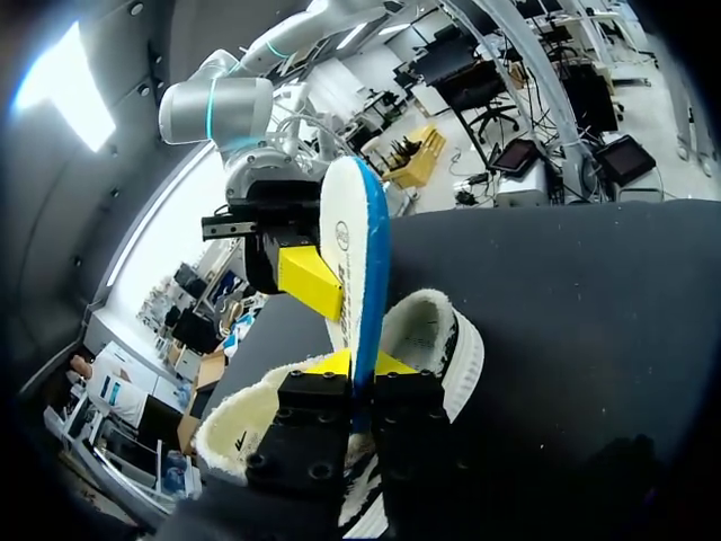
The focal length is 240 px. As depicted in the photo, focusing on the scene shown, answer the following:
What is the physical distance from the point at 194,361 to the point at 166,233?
241.9 cm

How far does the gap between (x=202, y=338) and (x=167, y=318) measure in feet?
1.976

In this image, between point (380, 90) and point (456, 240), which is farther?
point (380, 90)

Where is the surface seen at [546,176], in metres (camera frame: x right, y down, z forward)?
(0.800, -0.384, 0.753)

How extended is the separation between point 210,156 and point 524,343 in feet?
16.875

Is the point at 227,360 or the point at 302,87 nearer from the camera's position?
the point at 302,87

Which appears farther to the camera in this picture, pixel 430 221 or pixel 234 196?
pixel 430 221

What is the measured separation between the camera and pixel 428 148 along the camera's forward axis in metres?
2.188

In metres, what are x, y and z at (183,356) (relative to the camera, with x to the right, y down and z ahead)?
(-2.736, 1.403, 2.660)

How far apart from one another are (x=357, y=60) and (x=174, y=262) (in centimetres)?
666.3

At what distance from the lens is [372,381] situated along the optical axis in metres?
0.086

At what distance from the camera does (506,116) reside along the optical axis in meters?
1.575

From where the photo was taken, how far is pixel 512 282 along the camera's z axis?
0.166 m

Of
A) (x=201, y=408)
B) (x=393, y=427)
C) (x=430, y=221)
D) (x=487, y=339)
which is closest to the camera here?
(x=393, y=427)

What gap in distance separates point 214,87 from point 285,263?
0.262 m

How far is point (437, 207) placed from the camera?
171.8 cm

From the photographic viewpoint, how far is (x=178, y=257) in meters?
3.511

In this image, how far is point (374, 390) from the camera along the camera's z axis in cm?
7.8

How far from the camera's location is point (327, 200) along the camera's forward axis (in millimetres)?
110

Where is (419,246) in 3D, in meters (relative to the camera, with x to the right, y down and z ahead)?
(0.069, -0.022, 0.283)

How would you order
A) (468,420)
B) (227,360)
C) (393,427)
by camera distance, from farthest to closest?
(227,360) > (468,420) > (393,427)

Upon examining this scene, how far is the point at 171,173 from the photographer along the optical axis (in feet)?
9.940

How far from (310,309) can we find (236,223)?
0.808 ft
